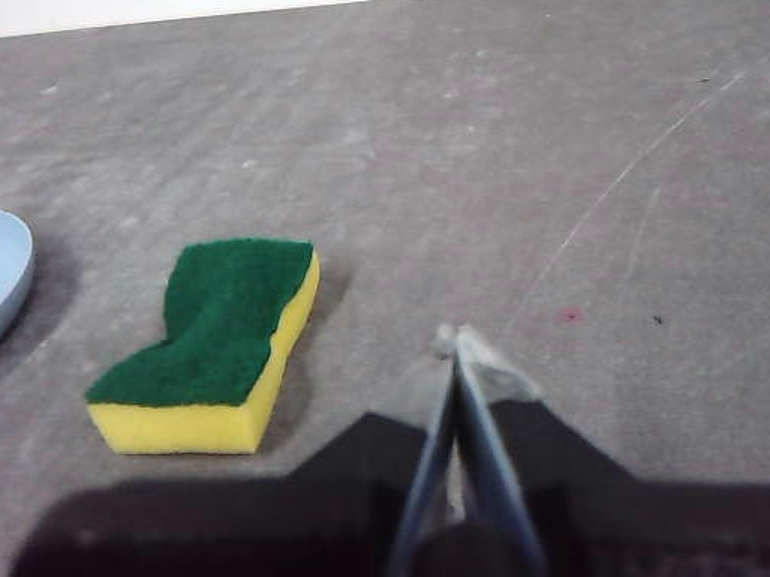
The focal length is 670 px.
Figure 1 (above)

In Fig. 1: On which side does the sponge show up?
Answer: left
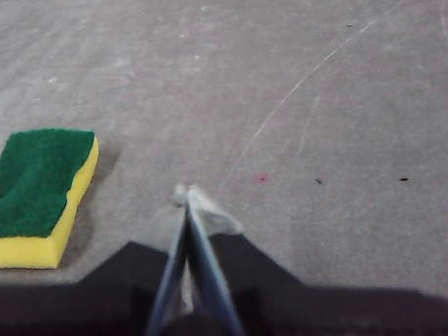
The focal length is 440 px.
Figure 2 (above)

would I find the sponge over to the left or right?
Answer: left
